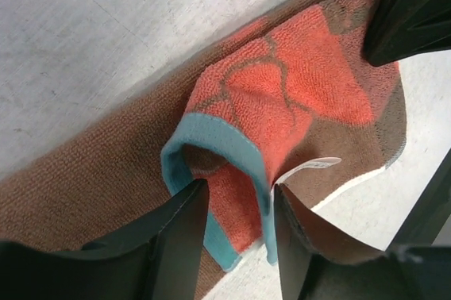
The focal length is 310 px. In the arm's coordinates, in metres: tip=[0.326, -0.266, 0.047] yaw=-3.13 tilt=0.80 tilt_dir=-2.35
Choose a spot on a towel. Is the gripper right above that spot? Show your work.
Towel: at (298, 91)
Where the gripper would land: (220, 175)
Gap right in the image ≈ 0.046 m
Gap up in the image ≈ 0.040 m
Image right, in the arm's axes = (cos(yaw), sin(yaw)) = (cos(-3.13), sin(-3.13)) = (-1.000, -0.012)
Image up, in the arm's axes = (-sin(yaw), cos(yaw)) = (0.012, -1.000)
Move = gap right × image right + gap up × image up = 0.046 × (-1.000, -0.012) + 0.040 × (0.012, -1.000) = (-0.046, -0.041) m
Target = tip + move = (0.326, -0.266) + (-0.046, -0.041) = (0.280, -0.307) m
Distance to move = √((-0.046)² + (-0.041)²) = 0.062 m
Lined up (within 0.02 m)? 0.062 ≥ 0.02, so no
